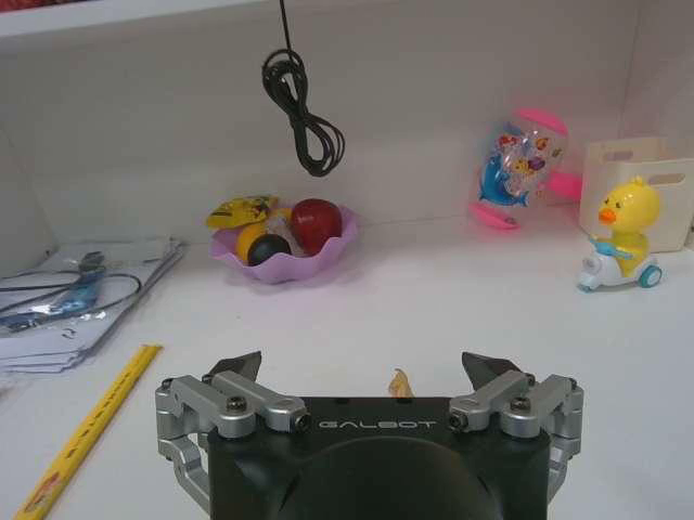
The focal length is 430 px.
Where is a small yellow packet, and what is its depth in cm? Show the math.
Position in the image: (246, 210)
Edge pixels: (207, 218), (275, 205)
Apparent size = √((275 - 207)² + (218 - 205)²) = 69 px
Actual size ≈ 10.5 cm
Depth = focal length · actual size / apparent size = 430 · 10.5 / 69 = 65.4 cm
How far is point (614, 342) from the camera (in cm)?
39.9
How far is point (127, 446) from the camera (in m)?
0.36
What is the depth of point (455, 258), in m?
0.58
